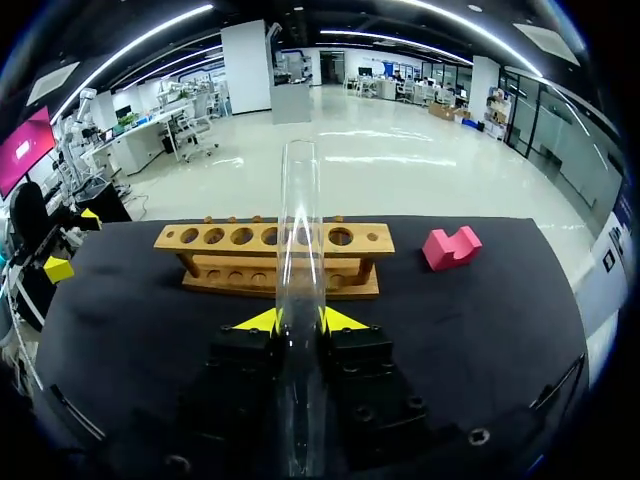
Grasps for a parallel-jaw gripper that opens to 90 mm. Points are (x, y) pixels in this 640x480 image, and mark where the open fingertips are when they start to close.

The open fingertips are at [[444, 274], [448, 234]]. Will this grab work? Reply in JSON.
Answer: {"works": true}

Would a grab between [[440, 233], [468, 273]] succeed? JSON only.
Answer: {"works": true}

